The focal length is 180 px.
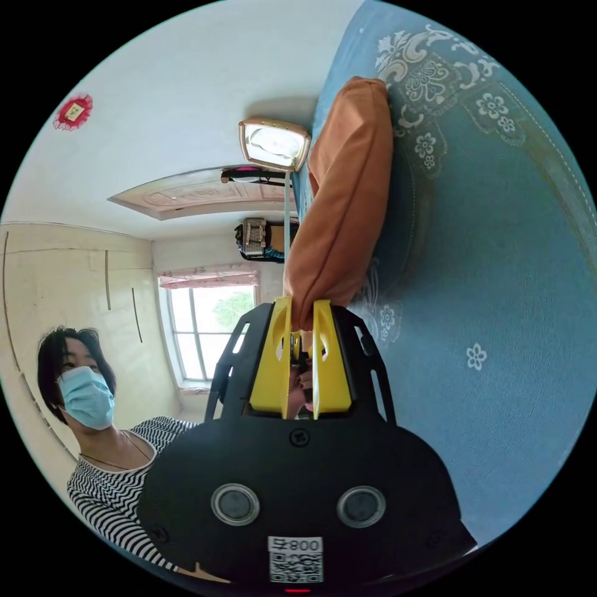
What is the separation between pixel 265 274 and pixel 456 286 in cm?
265.3

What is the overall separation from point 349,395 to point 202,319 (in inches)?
131.39

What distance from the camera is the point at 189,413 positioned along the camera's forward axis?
107.45 inches

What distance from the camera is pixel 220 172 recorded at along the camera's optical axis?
33.51 inches

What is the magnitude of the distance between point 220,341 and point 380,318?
3.26m

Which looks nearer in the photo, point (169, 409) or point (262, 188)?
point (262, 188)

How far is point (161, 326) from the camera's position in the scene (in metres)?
2.60

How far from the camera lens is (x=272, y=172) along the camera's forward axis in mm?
861

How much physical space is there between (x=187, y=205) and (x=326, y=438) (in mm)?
2050

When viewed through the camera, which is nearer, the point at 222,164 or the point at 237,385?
the point at 237,385

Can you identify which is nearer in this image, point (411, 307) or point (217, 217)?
point (411, 307)

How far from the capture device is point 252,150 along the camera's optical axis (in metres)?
0.61

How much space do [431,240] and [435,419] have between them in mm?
166

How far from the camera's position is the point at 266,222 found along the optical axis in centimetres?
184.7

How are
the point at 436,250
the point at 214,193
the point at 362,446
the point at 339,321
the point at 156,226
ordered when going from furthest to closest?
1. the point at 156,226
2. the point at 214,193
3. the point at 436,250
4. the point at 339,321
5. the point at 362,446

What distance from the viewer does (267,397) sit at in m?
0.06

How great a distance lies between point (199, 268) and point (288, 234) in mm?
2168

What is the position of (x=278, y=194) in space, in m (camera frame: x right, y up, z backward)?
(-0.205, 0.966, -1.389)

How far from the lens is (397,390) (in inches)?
6.95

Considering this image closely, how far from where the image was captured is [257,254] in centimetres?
198.9

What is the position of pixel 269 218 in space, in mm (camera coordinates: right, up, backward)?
(-373, 976, -1874)

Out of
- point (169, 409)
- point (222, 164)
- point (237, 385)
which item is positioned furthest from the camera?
point (169, 409)

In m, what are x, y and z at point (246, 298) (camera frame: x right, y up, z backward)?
(-0.918, 0.069, -2.823)
